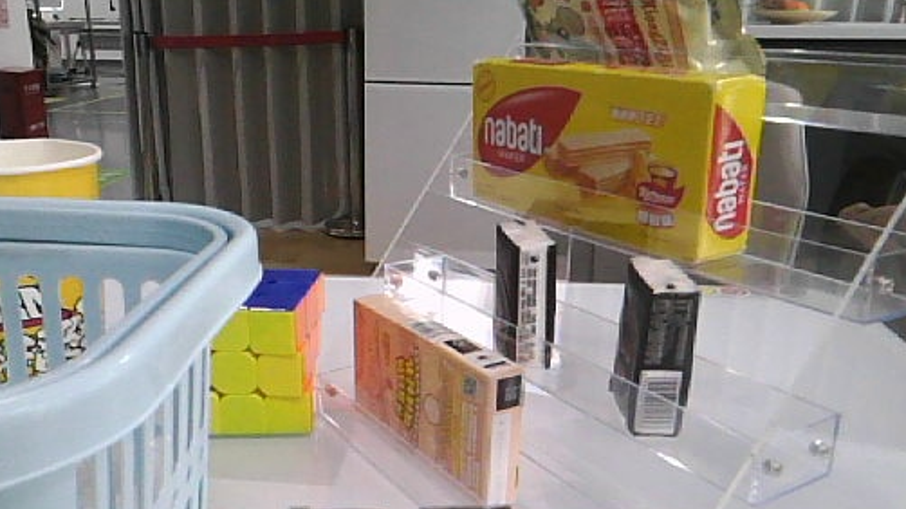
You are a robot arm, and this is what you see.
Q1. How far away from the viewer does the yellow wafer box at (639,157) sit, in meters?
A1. 0.469 meters

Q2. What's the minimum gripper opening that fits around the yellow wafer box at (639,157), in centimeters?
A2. 9.0 centimeters

